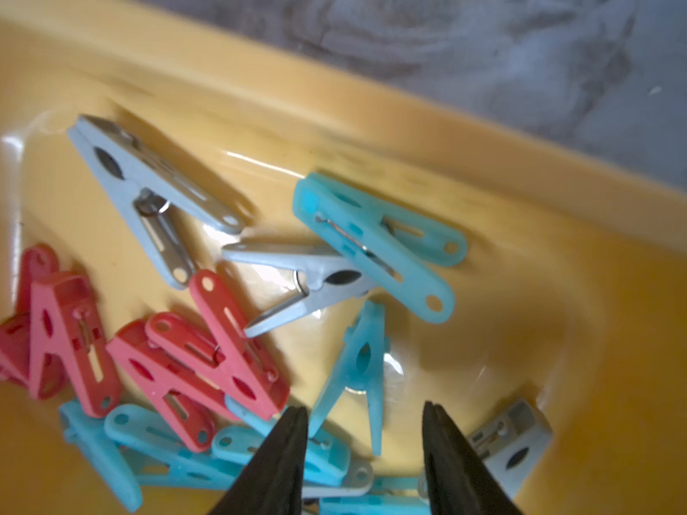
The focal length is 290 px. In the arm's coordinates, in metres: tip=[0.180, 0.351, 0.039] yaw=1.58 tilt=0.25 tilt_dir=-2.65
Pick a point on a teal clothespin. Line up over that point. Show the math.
Teal clothespin: pixel (359, 365)
Where the gripper would land: (371, 396)
Gap right in the image ≈ -0.004 m
Gap up in the image ≈ 0.012 m
Image right, in the arm's axes = (cos(yaw), sin(yaw)) = (cos(1.58), sin(1.58)) = (-0.009, 1.000)
Image up, in the arm's axes = (-sin(yaw), cos(yaw)) = (-1.000, -0.009)
Move = gap right × image right + gap up × image up = -0.004 × (-0.009, 1.000) + 0.012 × (-1.000, -0.009) = (-0.012, -0.004) m
Goal = tip + move = (0.180, 0.351) + (-0.012, -0.004) = (0.168, 0.347) m
Length of the move = √((-0.012)² + (-0.004)²) = 0.013 m
Already lined up (within 0.02 m)? 0.013 < 0.02, so yes
